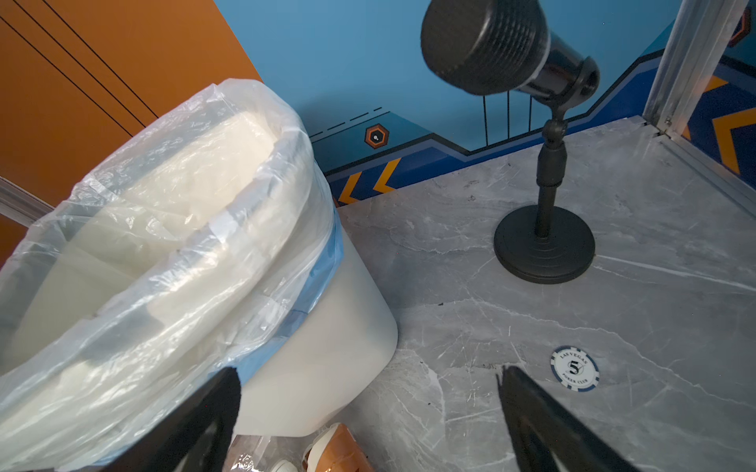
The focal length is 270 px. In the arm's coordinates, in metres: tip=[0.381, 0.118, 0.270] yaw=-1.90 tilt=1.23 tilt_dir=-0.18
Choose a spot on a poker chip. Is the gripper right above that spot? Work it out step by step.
Poker chip: at (573, 366)
Spot straight below the gripper: (462, 447)
Offset right in the picture: about 0.126 m
Offset up in the picture: about 0.058 m
Picture right, in the arm's axes = (cos(yaw), sin(yaw)) = (cos(-1.90), sin(-1.90)) = (-0.323, -0.946)
Picture up, in the arm's axes = (-sin(yaw), cos(yaw)) = (0.946, -0.323)
Move = offset right * picture right + offset up * picture up = 0.126 * (-0.323, -0.946) + 0.058 * (0.946, -0.323) = (0.014, -0.138) m
Goal = tip + move = (0.381, 0.118) + (0.014, -0.138) = (0.395, -0.020) m
Length of the move = sqrt(0.014^2 + (-0.138)^2) = 0.139 m
Lined up (within 0.02 m)? 0.139 >= 0.02, so no
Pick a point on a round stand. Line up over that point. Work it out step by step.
Round stand: at (549, 259)
Spot straight below the gripper: (462, 447)
Offset right in the picture: about 0.150 m
Offset up in the picture: about 0.168 m
Picture right, in the arm's axes = (cos(yaw), sin(yaw)) = (cos(-1.90), sin(-1.90)) = (-0.323, -0.946)
Picture up, in the arm's axes = (-sin(yaw), cos(yaw)) = (0.946, -0.323)
Move = offset right * picture right + offset up * picture up = 0.150 * (-0.323, -0.946) + 0.168 * (0.946, -0.323) = (0.110, -0.196) m
Goal = tip + move = (0.381, 0.118) + (0.110, -0.196) = (0.491, -0.078) m
Length of the move = sqrt(0.110^2 + (-0.196)^2) = 0.225 m
Lined up to begin with (within 0.02 m)? 0.225 >= 0.02, so no
